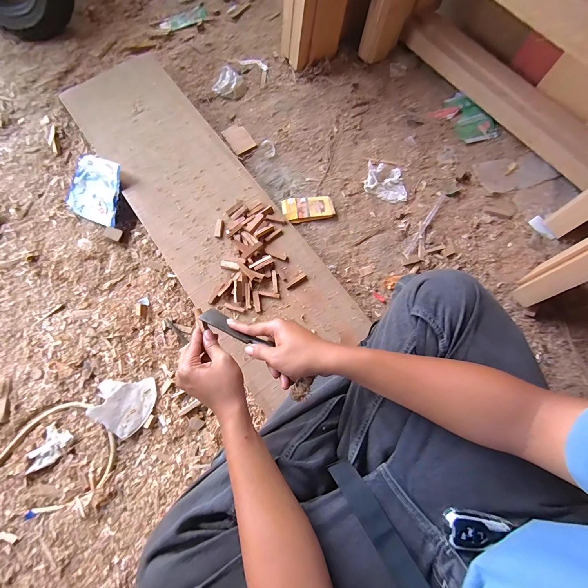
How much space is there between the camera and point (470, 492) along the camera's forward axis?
1.246ft

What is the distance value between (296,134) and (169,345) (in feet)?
2.050

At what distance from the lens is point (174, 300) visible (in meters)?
0.694

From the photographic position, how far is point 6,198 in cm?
80.5

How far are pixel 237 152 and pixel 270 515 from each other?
80.2 cm

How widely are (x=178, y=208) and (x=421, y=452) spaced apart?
0.679 metres

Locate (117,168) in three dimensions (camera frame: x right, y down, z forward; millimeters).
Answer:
(-425, -302, 731)

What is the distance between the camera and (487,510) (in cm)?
37.6

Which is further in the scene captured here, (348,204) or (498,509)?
(348,204)

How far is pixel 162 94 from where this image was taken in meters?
0.797

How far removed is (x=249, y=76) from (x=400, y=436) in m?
0.983

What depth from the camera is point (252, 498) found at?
1.169ft

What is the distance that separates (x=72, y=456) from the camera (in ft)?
2.003

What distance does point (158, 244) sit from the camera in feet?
2.254

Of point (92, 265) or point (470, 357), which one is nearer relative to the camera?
point (470, 357)

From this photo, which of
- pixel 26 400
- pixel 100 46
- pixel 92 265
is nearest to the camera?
pixel 26 400

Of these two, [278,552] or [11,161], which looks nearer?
[278,552]

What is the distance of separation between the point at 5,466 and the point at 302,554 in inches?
25.57

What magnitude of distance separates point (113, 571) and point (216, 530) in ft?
1.201

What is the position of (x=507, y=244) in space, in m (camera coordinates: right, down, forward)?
(0.504, -0.116, 0.714)

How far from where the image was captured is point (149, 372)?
0.663 metres

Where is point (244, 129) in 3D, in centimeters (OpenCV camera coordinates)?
(-13.8, -45.4, 83.4)

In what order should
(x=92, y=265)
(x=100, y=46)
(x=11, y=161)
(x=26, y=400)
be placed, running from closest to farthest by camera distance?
(x=26, y=400) < (x=92, y=265) < (x=11, y=161) < (x=100, y=46)
